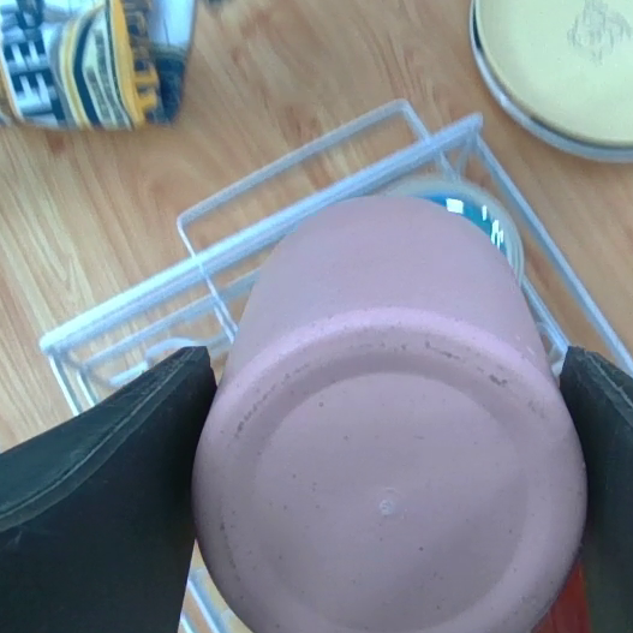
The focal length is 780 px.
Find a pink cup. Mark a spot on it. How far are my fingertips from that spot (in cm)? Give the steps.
Where the fingertips would meet: pixel (380, 370), depth ~ 14.9 cm
Pink cup: pixel (392, 447), depth ~ 11.6 cm
Forward = object depth - fingertip depth = 11.6 - 14.9 = -3.3 cm
Right of the fingertips ~ 0.2 cm
Down from the fingertips ~ 0.8 cm
Straight-line distance = sqrt(forward**2 + right**2 + down**2) = sqrt((-3.3)**2 + 0.2**2 + 0.8**2) = 3.4 cm
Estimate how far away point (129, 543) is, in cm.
10.1
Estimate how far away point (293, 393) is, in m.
0.115
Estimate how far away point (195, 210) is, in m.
0.527
